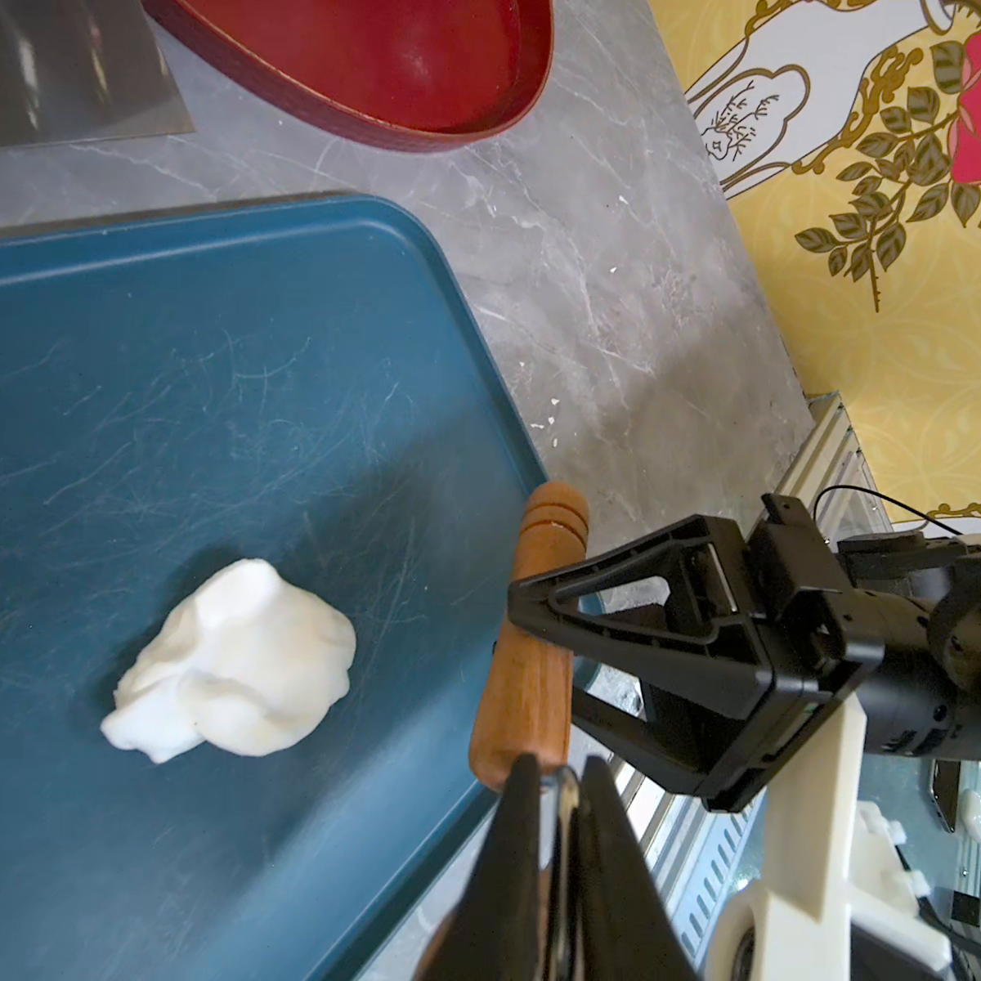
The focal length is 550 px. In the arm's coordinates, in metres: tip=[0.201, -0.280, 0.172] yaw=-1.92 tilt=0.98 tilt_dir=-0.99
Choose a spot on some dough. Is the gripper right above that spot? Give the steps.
Dough: pixel (235, 659)
Going straight down, the gripper lands at: (290, 704)
Error right in the picture ≈ -0.020 m
Error up in the picture ≈ 0.016 m
Picture right, in the arm's axes = (cos(yaw), sin(yaw)) = (cos(-1.92), sin(-1.92)) = (-0.342, -0.940)
Picture up, in the arm's axes = (-sin(yaw), cos(yaw)) = (0.940, -0.342)
Move = error right · picture right + error up · picture up = -0.020 · (-0.342, -0.940) + 0.016 · (0.940, -0.342) = (0.022, 0.013) m
Target = tip + move = (0.201, -0.280) + (0.022, 0.013) = (0.223, -0.267) m
Distance to move = √(0.022² + 0.013²) = 0.026 m
Lined up (within 0.02 m)? 0.026 ≥ 0.02, so no
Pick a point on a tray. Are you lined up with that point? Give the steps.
Tray: pixel (18, 382)
Going straight down, the gripper lands at: (290, 704)
Error right in the picture ≈ -0.091 m
Error up in the picture ≈ 0.100 m
Picture right, in the arm's axes = (cos(yaw), sin(yaw)) = (cos(-1.92), sin(-1.92)) = (-0.342, -0.940)
Picture up, in the arm's axes = (-sin(yaw), cos(yaw)) = (0.940, -0.342)
Move = error right · picture right + error up · picture up = -0.091 · (-0.342, -0.940) + 0.100 · (0.940, -0.342) = (0.125, 0.051) m
Target = tip + move = (0.201, -0.280) + (0.125, 0.051) = (0.326, -0.229) m
Distance to move = √(0.125² + 0.051²) = 0.135 m
Lined up (within 0.02 m)? 0.135 ≥ 0.02, so no
